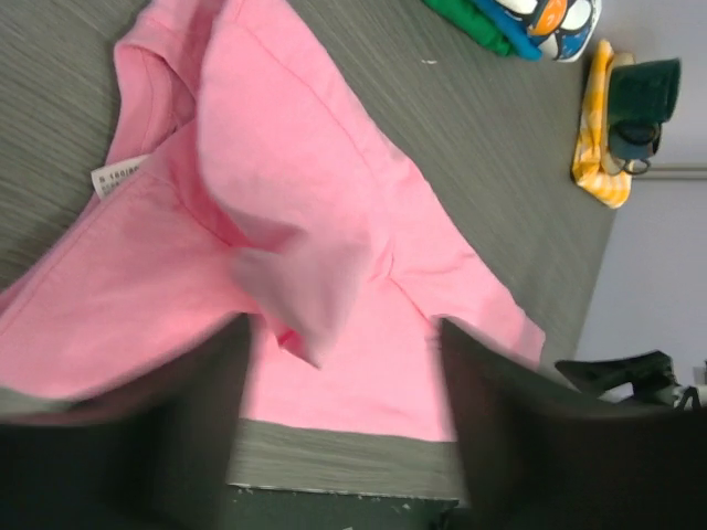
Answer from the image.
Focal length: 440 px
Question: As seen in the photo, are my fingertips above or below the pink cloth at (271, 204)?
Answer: below

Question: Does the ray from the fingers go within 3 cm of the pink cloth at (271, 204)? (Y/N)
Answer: N

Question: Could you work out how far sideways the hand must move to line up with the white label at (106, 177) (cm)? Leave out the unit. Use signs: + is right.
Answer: -11

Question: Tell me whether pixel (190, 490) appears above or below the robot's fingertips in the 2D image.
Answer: below

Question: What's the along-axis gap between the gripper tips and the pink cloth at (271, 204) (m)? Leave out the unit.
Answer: 0.10

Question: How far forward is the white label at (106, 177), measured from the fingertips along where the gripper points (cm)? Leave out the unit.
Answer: 8

